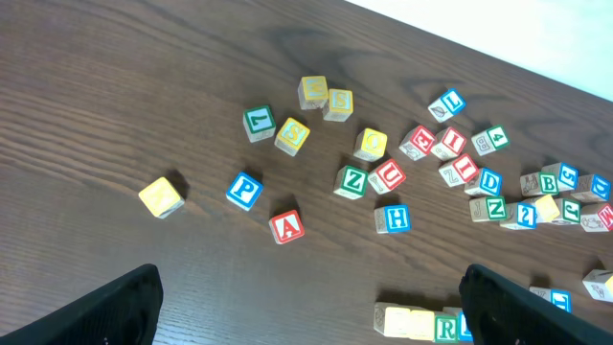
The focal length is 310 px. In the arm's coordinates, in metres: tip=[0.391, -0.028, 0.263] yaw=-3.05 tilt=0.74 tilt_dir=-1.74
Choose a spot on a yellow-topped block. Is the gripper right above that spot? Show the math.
Yellow-topped block: pixel (160, 196)
Going straight down, the gripper lands at: (251, 261)
Gap right in the image ~ -0.097 m
Gap up in the image ~ 0.063 m
Image right, in the arm's axes = (cos(yaw), sin(yaw)) = (cos(-3.05), sin(-3.05)) = (-0.996, -0.091)
Image up, in the arm's axes = (-sin(yaw), cos(yaw)) = (0.091, -0.996)
Move = gap right * image right + gap up * image up = -0.097 * (-0.996, -0.091) + 0.063 * (0.091, -0.996) = (0.102, -0.054) m
Target = tip + move = (0.391, -0.028) + (0.102, -0.054) = (0.493, -0.082) m
Length of the move = sqrt(0.102**2 + (-0.054)**2) = 0.115 m
Lined up (within 0.02 m)? 0.115 >= 0.02, so no
